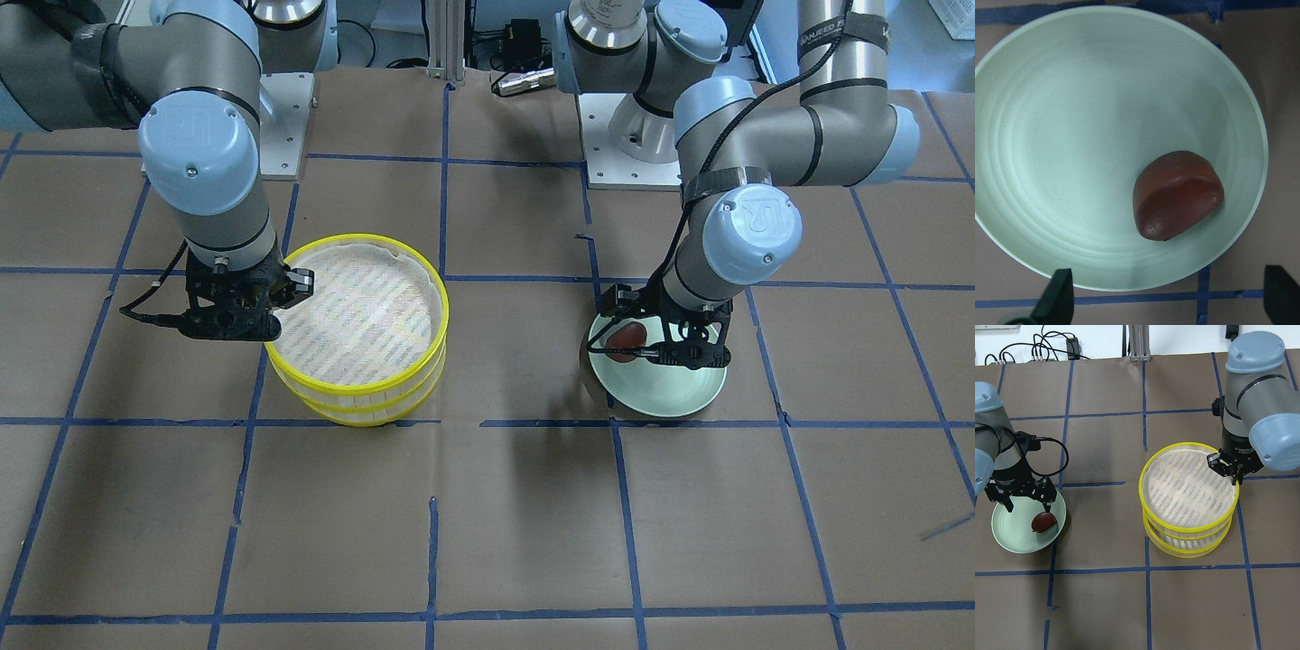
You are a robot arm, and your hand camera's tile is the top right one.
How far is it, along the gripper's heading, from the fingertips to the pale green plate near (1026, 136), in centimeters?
6.2 cm.
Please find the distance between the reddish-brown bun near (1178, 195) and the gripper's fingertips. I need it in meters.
0.051 m.
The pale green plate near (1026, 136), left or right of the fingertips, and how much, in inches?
Left 3.6 in.
